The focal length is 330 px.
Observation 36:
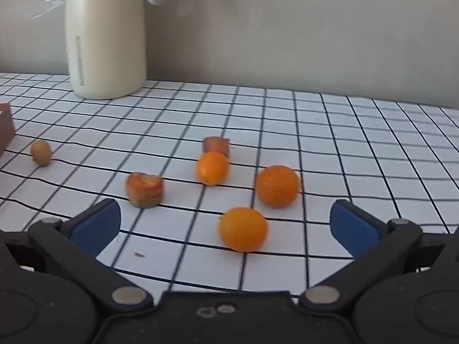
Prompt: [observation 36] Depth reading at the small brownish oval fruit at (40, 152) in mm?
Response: It's roughly 319 millimeters from the lens.

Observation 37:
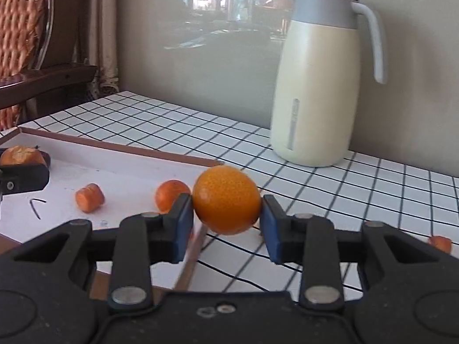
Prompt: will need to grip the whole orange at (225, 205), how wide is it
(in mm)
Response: It's about 32 millimeters across.

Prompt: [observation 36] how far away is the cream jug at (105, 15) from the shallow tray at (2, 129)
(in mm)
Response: The distance is about 223 millimeters.

